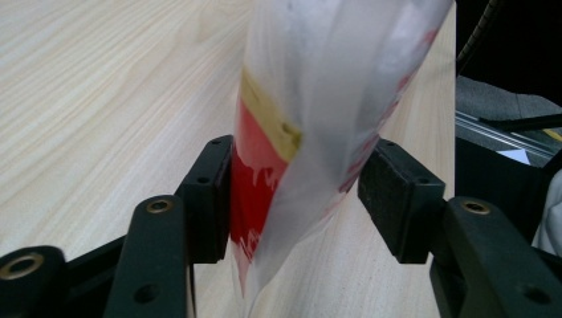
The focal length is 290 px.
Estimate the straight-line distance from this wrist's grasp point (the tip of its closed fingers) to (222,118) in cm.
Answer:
12.2

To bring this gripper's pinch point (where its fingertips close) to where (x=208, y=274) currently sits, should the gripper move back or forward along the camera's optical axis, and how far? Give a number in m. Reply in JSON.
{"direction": "forward", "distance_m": 0.040}

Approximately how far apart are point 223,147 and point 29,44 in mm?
243

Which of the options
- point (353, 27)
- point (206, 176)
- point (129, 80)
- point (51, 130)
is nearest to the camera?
point (353, 27)

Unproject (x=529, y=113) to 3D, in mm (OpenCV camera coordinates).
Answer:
(1166, -215, 1338)

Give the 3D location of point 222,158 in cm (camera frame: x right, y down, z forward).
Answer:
(-1.9, 0.0, 9.3)

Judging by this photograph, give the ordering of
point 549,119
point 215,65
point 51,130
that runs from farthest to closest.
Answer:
point 549,119, point 215,65, point 51,130

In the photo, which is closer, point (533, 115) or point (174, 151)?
point (174, 151)

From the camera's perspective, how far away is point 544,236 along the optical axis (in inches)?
9.91

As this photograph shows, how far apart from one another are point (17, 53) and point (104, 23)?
0.07 m

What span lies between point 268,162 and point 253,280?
0.05 metres

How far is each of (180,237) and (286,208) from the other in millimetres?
30

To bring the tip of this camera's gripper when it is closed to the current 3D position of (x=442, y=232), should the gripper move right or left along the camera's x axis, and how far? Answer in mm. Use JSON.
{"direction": "right", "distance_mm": 34}

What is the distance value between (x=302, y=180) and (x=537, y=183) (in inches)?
14.42

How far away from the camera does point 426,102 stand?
0.862 ft

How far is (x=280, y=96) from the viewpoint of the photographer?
0.07 meters

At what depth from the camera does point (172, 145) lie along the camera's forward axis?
19.6cm

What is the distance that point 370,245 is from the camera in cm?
17.4

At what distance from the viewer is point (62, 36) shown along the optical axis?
0.24 meters

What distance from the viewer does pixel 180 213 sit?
0.07m

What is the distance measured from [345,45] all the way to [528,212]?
33.3 cm

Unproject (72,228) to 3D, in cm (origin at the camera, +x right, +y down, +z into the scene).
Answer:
(-11.3, 3.8, 15.5)

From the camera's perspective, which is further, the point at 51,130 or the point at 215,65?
the point at 215,65

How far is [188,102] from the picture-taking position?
221mm

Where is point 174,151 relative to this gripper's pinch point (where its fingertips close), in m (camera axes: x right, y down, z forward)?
(-0.081, -0.007, 0.082)

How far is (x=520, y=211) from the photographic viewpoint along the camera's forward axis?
0.937 feet

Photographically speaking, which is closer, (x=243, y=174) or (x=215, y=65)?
(x=243, y=174)
